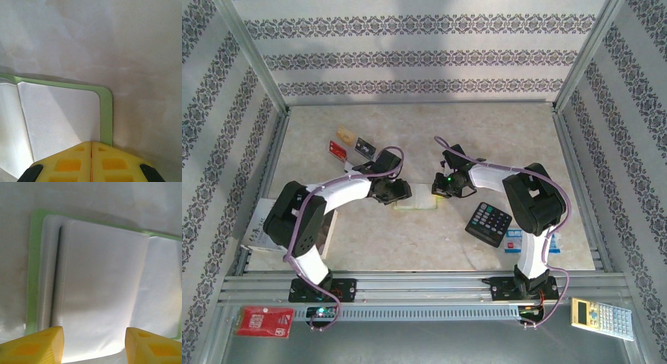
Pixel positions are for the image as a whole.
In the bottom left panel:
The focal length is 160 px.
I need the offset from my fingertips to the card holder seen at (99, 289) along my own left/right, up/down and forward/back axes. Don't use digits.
Zero centimetres right / two centimetres up / two centimetres forward
